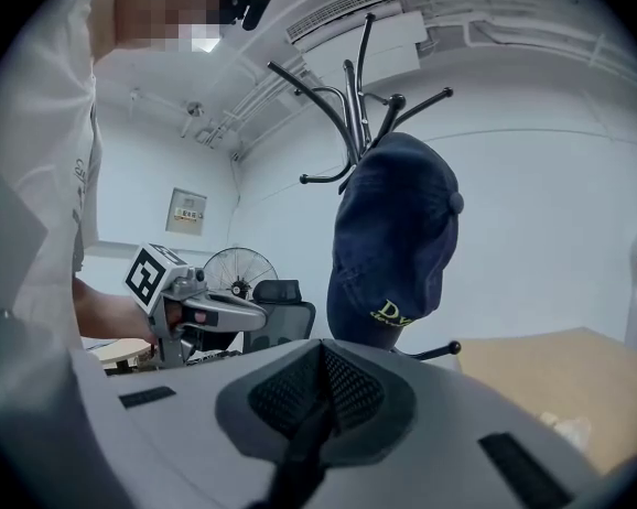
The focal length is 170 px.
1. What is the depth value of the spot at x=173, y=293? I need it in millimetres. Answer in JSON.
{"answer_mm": 162}
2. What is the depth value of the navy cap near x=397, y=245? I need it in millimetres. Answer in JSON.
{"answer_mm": 136}
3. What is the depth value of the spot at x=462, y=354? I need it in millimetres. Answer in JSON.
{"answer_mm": 612}
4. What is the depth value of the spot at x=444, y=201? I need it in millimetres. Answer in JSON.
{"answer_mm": 105}
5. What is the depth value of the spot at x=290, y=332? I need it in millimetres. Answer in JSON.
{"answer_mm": 1018}
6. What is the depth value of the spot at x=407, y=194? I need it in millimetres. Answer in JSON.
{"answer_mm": 121}
